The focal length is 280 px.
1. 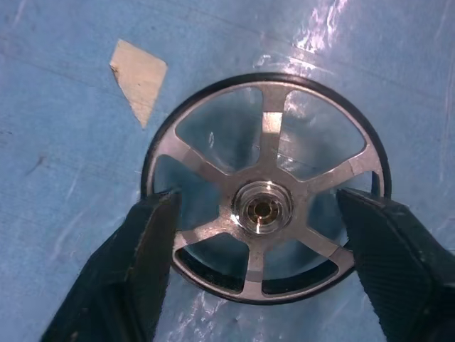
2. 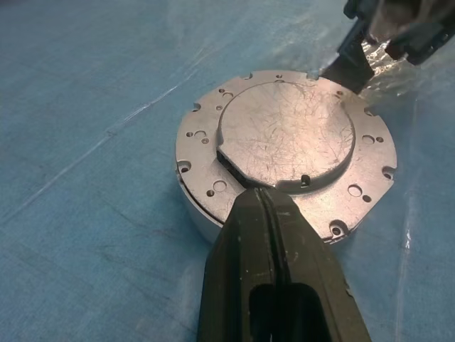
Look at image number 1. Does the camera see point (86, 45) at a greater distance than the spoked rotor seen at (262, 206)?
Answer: yep
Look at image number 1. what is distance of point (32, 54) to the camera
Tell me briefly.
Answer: Looks like 4.8 in.
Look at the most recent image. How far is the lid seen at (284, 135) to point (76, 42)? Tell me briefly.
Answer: ~9.5 in
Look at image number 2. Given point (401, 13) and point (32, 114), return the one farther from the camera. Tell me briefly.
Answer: Probably point (32, 114).
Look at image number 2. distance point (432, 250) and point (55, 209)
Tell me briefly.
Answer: Best guess: 7.1 in.
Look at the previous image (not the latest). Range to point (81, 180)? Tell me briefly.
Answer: Roughly 4.8 in from the viewpoint.
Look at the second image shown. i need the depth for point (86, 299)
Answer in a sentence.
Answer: Point (86, 299) sits about 4.4 in away.
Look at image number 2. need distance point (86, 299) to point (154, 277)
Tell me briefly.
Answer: Estimated: 1.1 in.
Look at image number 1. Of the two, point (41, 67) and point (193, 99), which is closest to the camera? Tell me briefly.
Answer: Should be point (193, 99).
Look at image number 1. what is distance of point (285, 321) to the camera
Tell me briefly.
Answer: 4.8 in, roughly.
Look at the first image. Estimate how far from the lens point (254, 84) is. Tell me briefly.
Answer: Estimated at 3.7 in.
